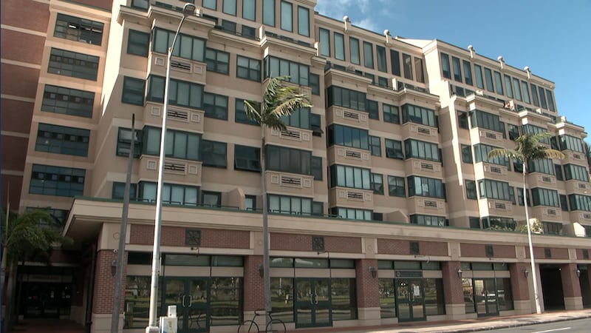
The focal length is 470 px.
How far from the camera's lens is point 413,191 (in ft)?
127

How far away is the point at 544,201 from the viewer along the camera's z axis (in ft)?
149

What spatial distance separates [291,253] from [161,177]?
981 cm

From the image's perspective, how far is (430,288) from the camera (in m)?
30.2

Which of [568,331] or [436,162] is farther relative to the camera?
[436,162]

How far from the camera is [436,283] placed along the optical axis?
30703 mm

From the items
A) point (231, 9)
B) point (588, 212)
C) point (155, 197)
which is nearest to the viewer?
point (155, 197)

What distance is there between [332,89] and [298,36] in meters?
5.06

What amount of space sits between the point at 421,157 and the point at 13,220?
3001cm

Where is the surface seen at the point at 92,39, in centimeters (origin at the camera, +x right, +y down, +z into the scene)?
(-1593, -996, 3684)

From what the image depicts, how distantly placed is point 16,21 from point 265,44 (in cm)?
2263

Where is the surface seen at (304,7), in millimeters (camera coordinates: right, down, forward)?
(751, -12955, 38156)

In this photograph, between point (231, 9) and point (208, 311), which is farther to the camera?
point (231, 9)

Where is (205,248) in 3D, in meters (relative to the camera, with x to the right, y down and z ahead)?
(-4.31, 3.92, 22.50)

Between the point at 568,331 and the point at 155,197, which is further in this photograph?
the point at 155,197

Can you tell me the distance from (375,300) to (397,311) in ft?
7.39

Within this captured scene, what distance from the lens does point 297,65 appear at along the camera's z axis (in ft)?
109

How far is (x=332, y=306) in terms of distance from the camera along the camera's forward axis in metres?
26.2

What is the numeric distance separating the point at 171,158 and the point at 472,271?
70.4 ft

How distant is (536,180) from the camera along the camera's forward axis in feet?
149

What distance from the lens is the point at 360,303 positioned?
2669 cm

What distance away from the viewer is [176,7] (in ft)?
106

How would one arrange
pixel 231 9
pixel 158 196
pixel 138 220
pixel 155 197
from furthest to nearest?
1. pixel 231 9
2. pixel 155 197
3. pixel 138 220
4. pixel 158 196
